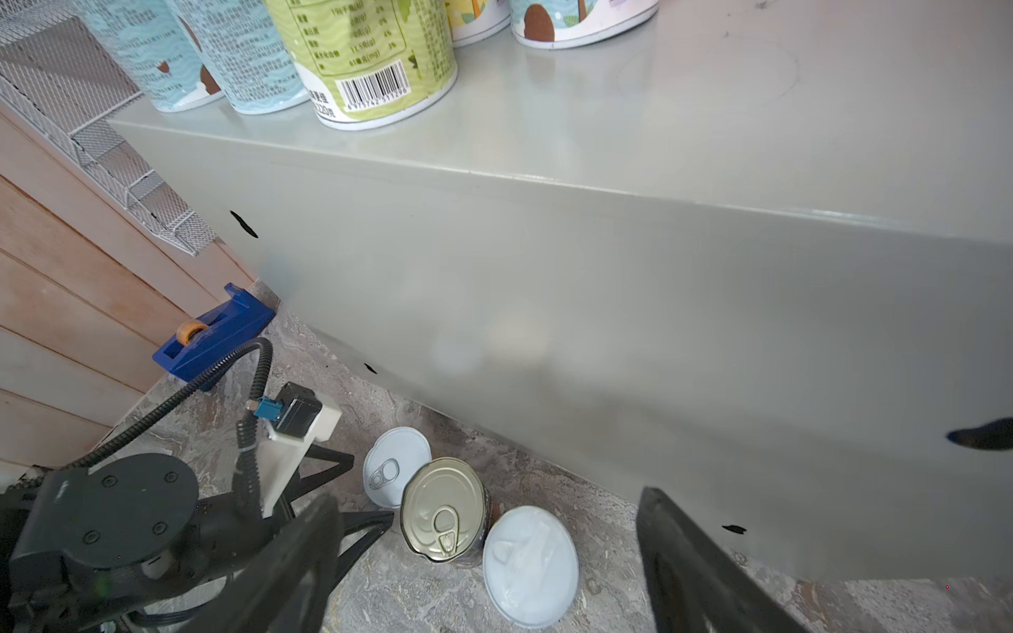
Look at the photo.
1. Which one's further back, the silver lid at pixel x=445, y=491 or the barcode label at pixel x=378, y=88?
The silver lid.
